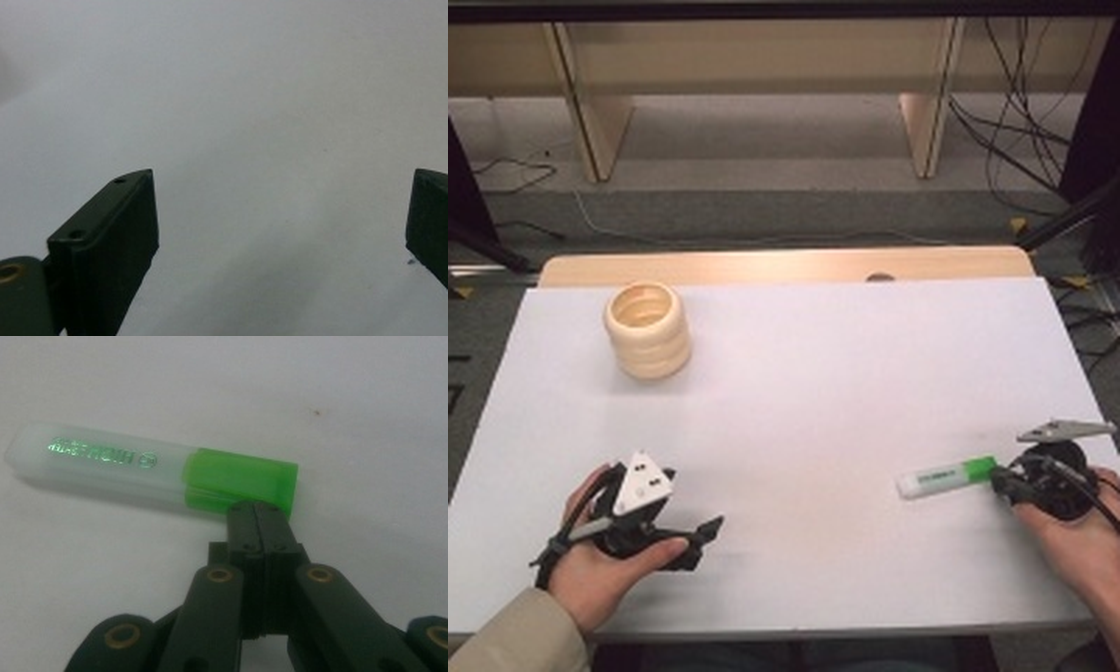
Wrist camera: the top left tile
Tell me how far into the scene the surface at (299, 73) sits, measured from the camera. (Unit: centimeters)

about 19.8 centimeters

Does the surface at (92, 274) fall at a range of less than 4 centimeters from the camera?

no

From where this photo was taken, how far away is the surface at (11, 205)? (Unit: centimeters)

about 16.6 centimeters

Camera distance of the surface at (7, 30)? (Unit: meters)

about 0.247 meters

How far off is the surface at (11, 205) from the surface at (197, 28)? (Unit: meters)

about 0.152 meters

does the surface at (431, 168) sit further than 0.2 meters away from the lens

no

